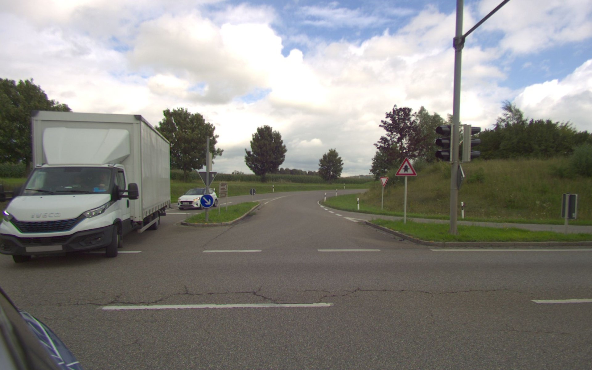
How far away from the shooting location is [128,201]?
28.0 ft

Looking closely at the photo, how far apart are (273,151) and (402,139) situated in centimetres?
2843

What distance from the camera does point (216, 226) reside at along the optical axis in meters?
13.2

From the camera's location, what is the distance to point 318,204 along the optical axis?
104 feet

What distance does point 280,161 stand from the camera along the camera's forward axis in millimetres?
57814

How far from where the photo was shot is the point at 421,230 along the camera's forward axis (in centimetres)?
1030

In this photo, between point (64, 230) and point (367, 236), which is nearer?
point (64, 230)

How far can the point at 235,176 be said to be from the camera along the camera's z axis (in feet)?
259

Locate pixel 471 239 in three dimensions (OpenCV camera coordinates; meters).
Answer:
(5.11, 1.53, 8.70)

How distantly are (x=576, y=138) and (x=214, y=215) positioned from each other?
34.9 meters

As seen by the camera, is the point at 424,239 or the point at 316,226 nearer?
the point at 424,239

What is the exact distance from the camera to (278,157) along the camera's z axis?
189 feet

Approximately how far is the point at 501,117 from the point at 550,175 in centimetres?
1295

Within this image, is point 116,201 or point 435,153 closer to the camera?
point 116,201

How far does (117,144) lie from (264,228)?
20.4 ft

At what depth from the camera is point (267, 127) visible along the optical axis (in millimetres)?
57924

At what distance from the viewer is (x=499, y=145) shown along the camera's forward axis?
35.5 meters

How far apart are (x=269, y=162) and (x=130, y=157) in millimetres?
48255

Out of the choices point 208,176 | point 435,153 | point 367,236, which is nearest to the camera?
point 367,236

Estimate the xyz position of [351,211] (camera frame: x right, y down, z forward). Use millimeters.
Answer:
(4847, 2149, 24637)

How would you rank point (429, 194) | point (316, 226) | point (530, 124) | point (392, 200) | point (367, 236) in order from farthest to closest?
point (530, 124) → point (392, 200) → point (429, 194) → point (316, 226) → point (367, 236)

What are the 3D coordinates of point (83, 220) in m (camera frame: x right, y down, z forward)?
(-4.43, 0.76, 6.55)

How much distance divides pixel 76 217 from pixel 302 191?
47.0 meters
